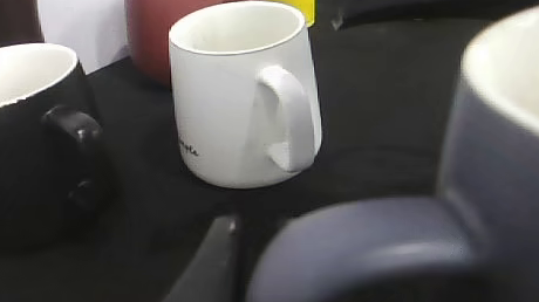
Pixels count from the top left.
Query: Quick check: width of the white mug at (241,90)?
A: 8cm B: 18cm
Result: A
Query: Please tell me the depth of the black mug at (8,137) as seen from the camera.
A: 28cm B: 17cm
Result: A
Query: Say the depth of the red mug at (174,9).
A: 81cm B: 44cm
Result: B
